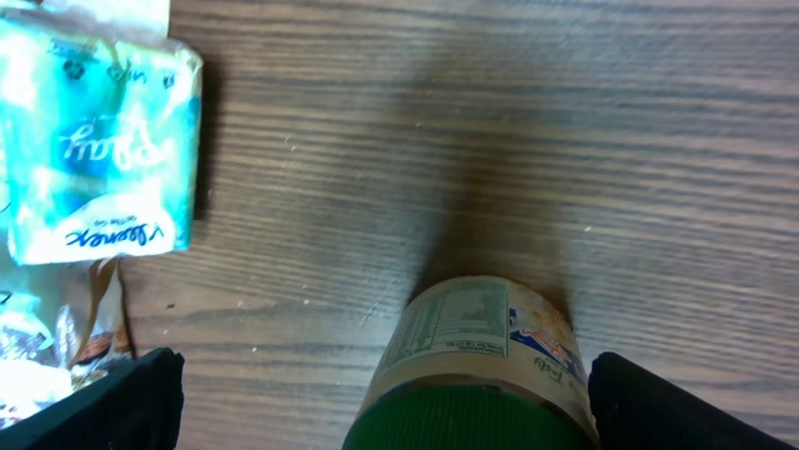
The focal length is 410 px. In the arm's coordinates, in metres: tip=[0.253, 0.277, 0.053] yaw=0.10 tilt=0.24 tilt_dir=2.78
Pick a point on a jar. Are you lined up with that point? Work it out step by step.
Jar: at (481, 344)
Where the gripper would land: (398, 362)
Error right in the picture: about 0.019 m
Error up in the picture: about 0.001 m
Picture right, in the arm's axes = (cos(yaw), sin(yaw)) = (cos(0.10), sin(0.10)) = (0.995, 0.100)
Picture up, in the arm's axes = (-sin(yaw), cos(yaw)) = (-0.100, 0.995)
Move = error right * picture right + error up * picture up = 0.019 * (0.995, 0.100) + 0.001 * (-0.100, 0.995) = (0.019, 0.003) m
Target = tip + move = (0.253, 0.277) + (0.019, 0.003) = (0.272, 0.280) m
Distance to move = sqrt(0.019^2 + 0.003^2) = 0.019 m
Lined up (within 0.02 m)? 0.019 < 0.02, so yes
